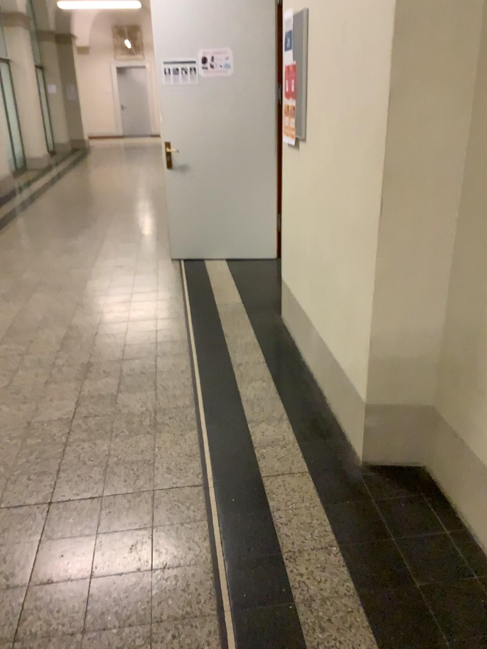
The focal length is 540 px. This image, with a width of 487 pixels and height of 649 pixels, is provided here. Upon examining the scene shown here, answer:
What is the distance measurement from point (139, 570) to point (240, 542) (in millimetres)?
358

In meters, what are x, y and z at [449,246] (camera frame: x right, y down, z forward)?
(0.74, -0.26, 1.94)

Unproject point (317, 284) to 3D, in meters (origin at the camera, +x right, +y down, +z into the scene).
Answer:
(0.38, -0.17, 2.79)

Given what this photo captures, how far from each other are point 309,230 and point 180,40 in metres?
2.64

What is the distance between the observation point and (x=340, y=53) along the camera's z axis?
86.7 inches

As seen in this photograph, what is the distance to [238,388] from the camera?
293 centimetres

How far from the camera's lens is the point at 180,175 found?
4922 mm

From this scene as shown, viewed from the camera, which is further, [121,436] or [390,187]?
[121,436]

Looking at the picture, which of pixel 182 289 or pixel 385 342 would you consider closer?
pixel 385 342

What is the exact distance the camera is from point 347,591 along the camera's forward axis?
1.73m

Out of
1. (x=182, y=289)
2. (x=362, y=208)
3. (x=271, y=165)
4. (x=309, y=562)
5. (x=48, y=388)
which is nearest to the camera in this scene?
(x=309, y=562)

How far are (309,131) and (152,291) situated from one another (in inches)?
83.0

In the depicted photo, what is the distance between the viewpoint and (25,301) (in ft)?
13.9

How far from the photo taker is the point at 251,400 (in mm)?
2809

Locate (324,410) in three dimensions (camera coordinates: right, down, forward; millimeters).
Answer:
(412, 467, 2717)

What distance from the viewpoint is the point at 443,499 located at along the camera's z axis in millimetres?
2090

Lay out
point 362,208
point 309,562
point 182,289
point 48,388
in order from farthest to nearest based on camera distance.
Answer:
point 182,289 → point 48,388 → point 362,208 → point 309,562

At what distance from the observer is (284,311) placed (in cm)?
371

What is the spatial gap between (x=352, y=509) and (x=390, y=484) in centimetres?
23

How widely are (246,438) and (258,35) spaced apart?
11.5 ft

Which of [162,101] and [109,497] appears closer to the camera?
[109,497]

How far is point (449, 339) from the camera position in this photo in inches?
79.5

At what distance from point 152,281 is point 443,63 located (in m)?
3.24
